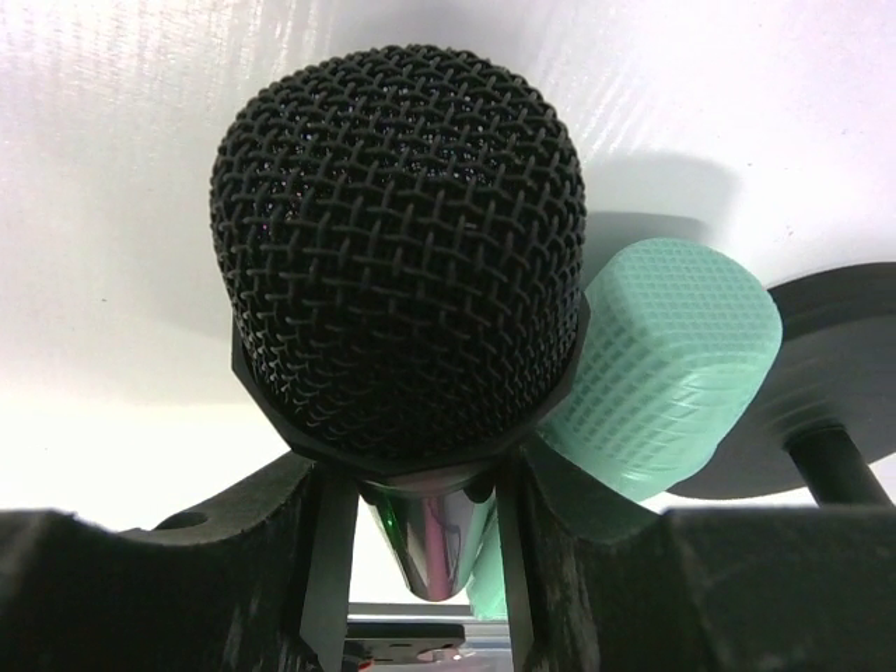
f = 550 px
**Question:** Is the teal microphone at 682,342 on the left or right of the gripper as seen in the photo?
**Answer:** right

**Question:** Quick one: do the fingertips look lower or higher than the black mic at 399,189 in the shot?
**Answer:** lower

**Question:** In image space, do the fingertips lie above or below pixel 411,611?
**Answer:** above

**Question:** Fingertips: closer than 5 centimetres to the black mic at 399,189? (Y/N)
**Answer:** N

